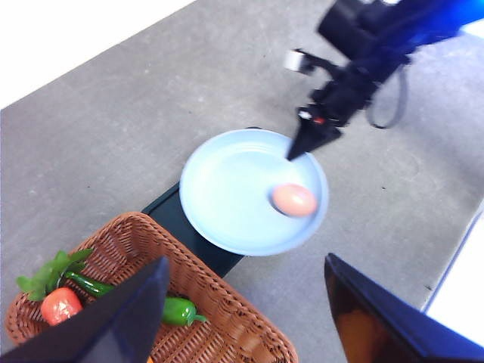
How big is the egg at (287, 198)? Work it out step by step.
True span ~ 6.5 cm
Endpoints: (272, 197), (316, 202)
Span in pixels = sqrt((316 - 272)**2 + (202 - 197)**2) = 44 px
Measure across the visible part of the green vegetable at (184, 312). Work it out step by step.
True span ~ 2.9 cm
Endpoints: (184, 299), (184, 325)
Span in pixels = 325 - 299 = 26 px
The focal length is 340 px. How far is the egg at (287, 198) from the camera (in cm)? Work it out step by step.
Depth = focal length * true span / span in pixels = 340 * 6.5 / 44 = 50.2 cm
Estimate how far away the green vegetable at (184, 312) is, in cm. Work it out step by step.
Depth = focal length * true span / span in pixels = 340 * 2.9 / 26 = 37.9 cm
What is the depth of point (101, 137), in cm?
63.8
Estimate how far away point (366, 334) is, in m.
0.091
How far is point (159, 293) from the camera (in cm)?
11.1
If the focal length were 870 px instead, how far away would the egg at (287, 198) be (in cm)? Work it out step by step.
Depth = focal length * true span / span in pixels = 870 * 6.5 / 44 = 128.5 cm
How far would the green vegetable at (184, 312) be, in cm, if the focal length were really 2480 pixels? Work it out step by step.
Depth = focal length * true span / span in pixels = 2480 * 2.9 / 26 = 276.6 cm
